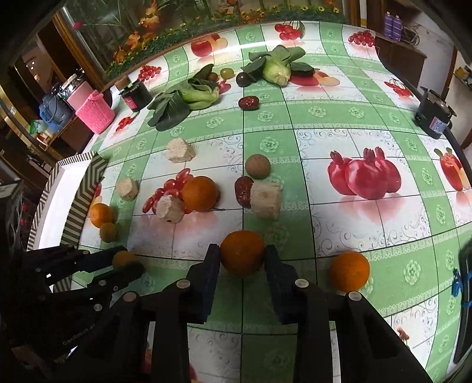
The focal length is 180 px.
Prompt: Does a band rising from the image's bottom edge touch the orange at (241, 250) before it touches the small round brown fruit at (258, 165)?
Response: yes

Prompt: If someone viewed this photo upside down, would the orange at (241, 250) look higher than the small round brown fruit at (258, 165) to them?
Response: yes

